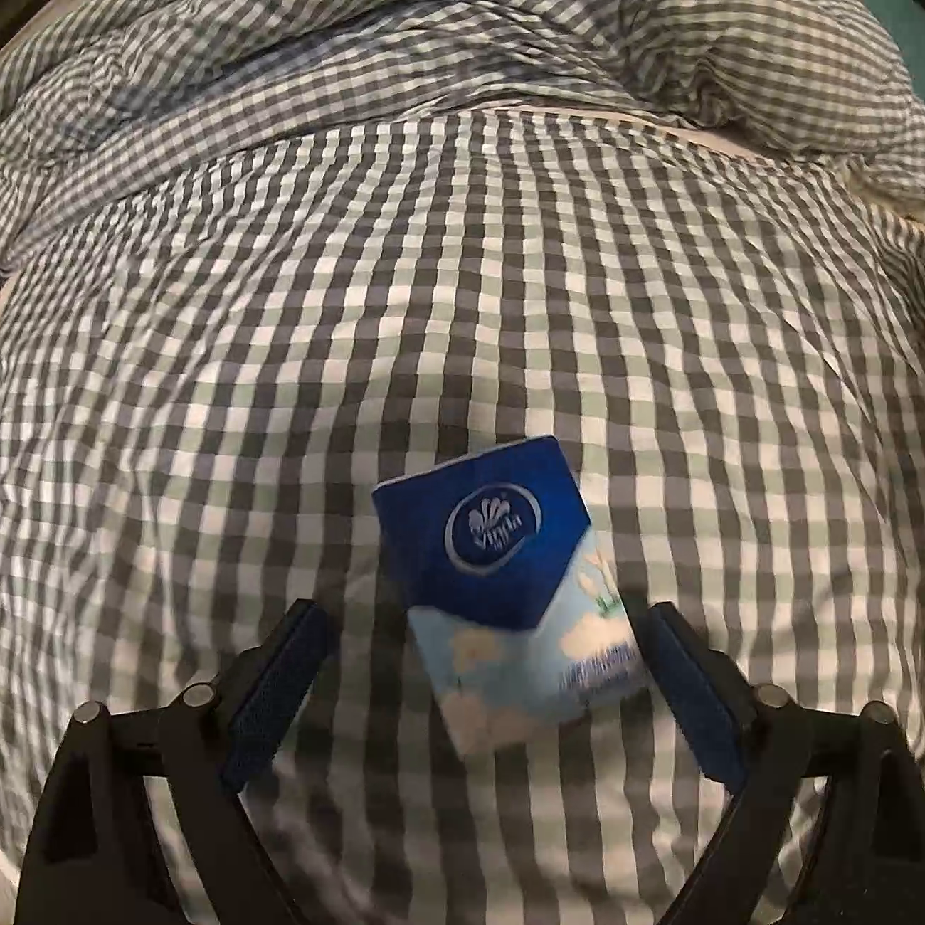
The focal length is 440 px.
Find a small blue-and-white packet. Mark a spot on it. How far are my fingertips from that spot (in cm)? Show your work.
Where the fingertips would meet: at (482, 601), depth ≈ 13.1 cm
Small blue-and-white packet: at (521, 627), depth ≈ 10.1 cm
Forward = object depth − fingertip depth = 10.1 − 13.1 = -3.0 cm
Right of the fingertips ≈ 0.9 cm
Down from the fingertips ≈ -0.1 cm
Straight-line distance = √(forward² + right² + down²) = √((-3.0)² + 0.9² + (-0.1)²) = 3.1 cm
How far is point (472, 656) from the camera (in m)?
0.099
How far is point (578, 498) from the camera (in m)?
0.111
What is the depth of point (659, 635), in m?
0.099
